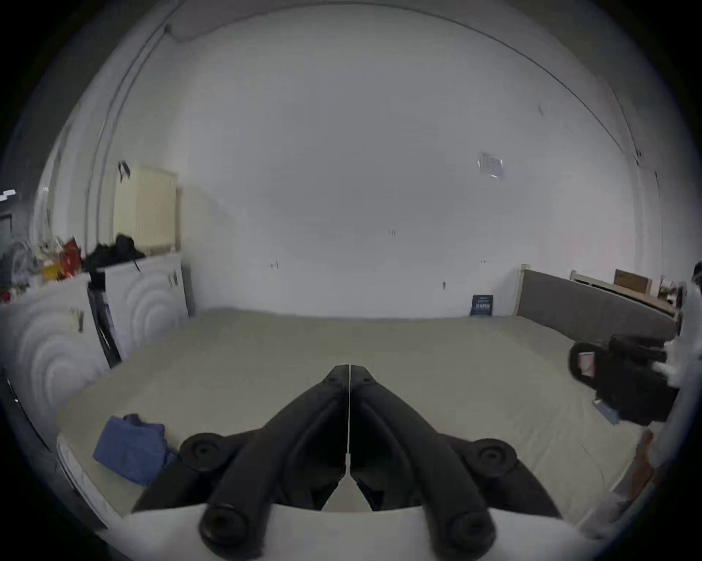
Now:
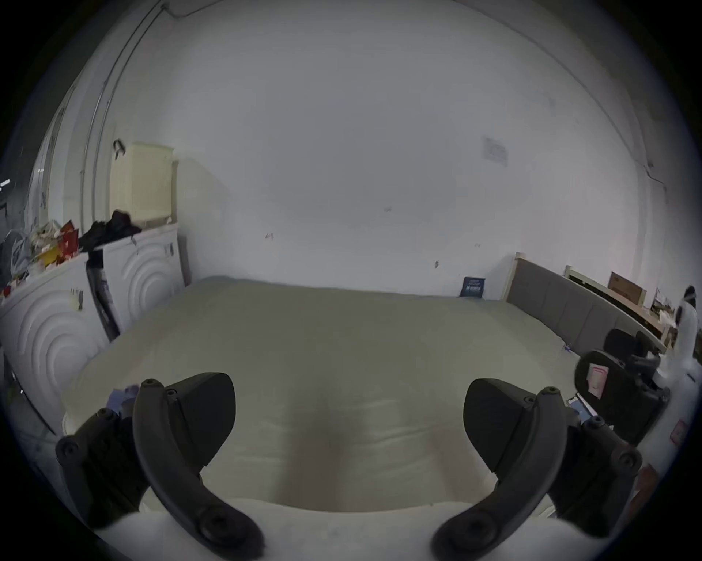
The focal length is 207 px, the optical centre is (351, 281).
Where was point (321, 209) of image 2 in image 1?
[326, 237]
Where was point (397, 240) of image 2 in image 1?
[403, 264]
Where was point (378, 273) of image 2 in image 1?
[386, 298]
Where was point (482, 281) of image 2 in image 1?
[490, 297]
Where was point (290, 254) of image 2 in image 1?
[296, 283]
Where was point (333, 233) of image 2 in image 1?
[339, 261]
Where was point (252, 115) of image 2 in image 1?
[254, 145]
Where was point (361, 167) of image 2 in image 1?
[363, 193]
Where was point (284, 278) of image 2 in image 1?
[290, 308]
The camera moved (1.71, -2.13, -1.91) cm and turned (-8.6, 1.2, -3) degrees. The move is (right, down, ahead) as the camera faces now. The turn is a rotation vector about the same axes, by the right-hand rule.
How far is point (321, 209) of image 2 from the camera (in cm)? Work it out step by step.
In image 1: (326, 237)
Lens distortion: small
With the camera's turn undone = (326, 237) rotated by (8.6, -1.2, 3) degrees = (324, 202)
Shift in y = 202 - 209 = -7 px, too small to triangulate
Estimated depth ≈ 104.6 cm
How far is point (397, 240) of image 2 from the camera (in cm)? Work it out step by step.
In image 1: (403, 264)
Lens distortion: small
With the camera's turn undone = (403, 264) rotated by (8.6, -1.2, 3) degrees = (401, 235)
Shift in y = 235 - 240 = -5 px, too small to triangulate
Estimated depth ≈ 111.6 cm
